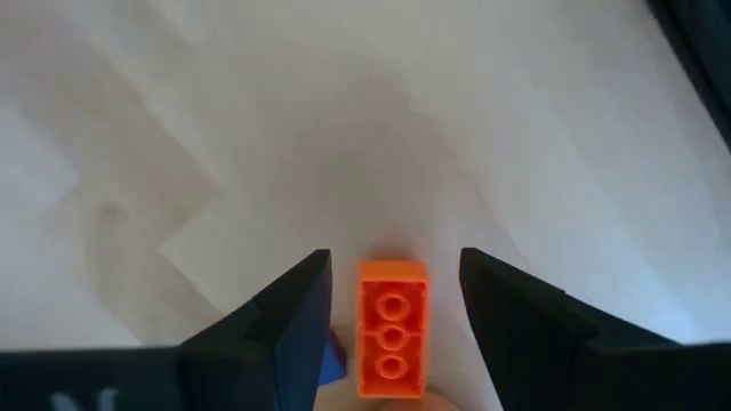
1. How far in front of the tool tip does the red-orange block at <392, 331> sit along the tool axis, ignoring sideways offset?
The red-orange block at <392, 331> is 1.1 in ahead.
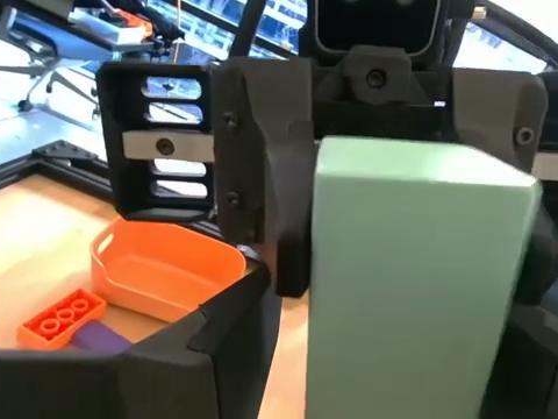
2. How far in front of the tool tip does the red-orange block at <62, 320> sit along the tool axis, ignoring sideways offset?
The red-orange block at <62, 320> is 7.5 in ahead.
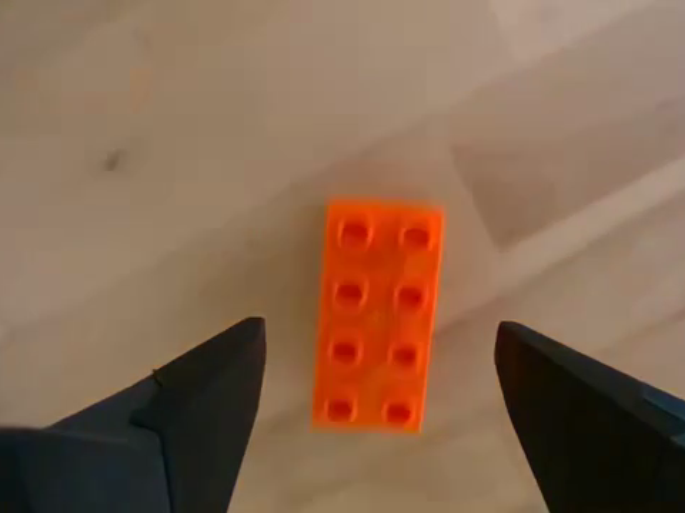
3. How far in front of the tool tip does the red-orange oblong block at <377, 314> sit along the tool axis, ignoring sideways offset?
The red-orange oblong block at <377, 314> is 0.9 in ahead.
